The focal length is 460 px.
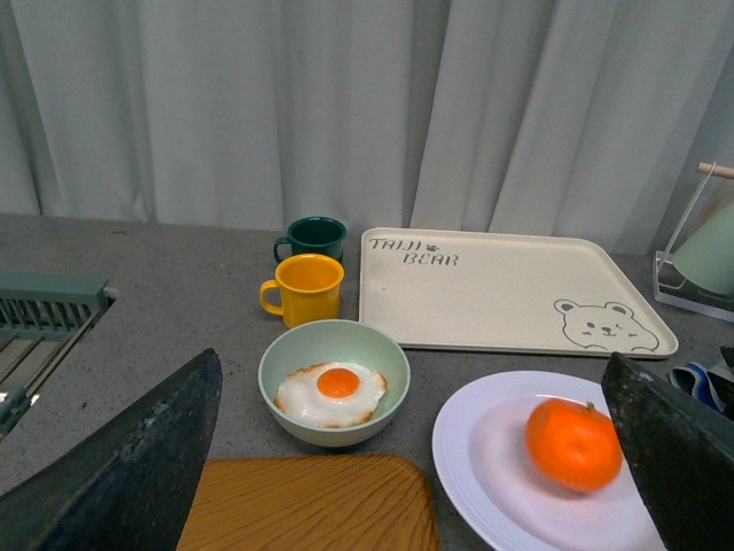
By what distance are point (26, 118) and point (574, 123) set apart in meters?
0.781

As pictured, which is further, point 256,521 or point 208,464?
point 208,464

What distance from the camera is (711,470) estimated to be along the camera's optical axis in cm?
7.1

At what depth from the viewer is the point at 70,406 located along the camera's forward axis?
0.426m

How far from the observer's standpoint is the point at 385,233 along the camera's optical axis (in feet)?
2.377

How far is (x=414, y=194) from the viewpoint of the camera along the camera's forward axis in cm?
70.8

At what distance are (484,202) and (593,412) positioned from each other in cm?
40.8

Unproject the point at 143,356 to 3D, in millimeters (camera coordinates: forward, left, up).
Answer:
(486, 237, -79)

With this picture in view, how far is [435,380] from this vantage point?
1.584ft

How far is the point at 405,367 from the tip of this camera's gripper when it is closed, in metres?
0.320

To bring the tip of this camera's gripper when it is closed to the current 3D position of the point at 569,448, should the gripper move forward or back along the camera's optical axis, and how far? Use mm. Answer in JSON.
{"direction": "forward", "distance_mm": 247}

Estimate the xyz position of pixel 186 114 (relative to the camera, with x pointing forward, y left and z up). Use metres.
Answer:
(0.639, 0.253, 0.236)

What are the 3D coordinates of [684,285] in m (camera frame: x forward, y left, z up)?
(0.641, -0.449, -0.004)

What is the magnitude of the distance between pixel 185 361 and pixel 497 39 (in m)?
0.535

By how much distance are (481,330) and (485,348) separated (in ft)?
0.134

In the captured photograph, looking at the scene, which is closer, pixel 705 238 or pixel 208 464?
pixel 208 464

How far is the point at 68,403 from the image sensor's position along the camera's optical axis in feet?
1.405

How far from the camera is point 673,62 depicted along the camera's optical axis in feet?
1.882

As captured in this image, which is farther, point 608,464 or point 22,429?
point 22,429

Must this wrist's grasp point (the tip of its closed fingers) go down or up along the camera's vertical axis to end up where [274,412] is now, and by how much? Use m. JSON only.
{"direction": "down", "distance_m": 0.086}

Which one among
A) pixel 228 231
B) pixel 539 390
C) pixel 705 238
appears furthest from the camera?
pixel 228 231

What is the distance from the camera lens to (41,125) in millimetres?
662

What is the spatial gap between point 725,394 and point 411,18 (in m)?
0.541

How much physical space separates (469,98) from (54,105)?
570 millimetres

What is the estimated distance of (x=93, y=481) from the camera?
0.204 feet

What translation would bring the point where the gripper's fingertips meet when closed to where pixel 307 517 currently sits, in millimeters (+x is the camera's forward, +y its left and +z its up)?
(233, 53, -154)

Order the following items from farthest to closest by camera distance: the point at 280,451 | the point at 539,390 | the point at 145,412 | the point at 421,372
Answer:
the point at 421,372
the point at 539,390
the point at 280,451
the point at 145,412
